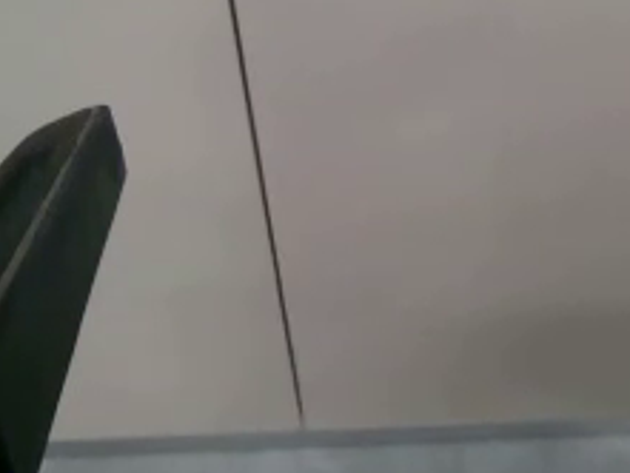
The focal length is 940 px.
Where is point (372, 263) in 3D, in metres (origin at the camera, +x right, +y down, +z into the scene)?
(0.037, 0.016, 0.579)

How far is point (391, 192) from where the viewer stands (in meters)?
0.529

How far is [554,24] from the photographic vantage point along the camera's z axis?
0.438 m

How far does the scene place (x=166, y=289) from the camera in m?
0.600

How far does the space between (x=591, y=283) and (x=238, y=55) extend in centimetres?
28.0

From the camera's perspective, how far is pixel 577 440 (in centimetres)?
82.1

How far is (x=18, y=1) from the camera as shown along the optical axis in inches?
17.25

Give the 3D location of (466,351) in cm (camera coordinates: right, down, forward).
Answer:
(10.7, 8.1, 65.1)

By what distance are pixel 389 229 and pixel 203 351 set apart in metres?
0.176

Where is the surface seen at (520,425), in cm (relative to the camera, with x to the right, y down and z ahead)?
(18.3, 16.8, 81.9)

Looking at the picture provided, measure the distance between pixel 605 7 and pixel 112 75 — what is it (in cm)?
24.5

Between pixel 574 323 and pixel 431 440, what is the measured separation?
0.838ft

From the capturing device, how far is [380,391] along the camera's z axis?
691 mm

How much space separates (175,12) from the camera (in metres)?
0.441

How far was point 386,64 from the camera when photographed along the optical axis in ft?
1.508

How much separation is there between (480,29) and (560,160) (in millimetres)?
104

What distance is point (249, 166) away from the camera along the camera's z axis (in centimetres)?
51.6
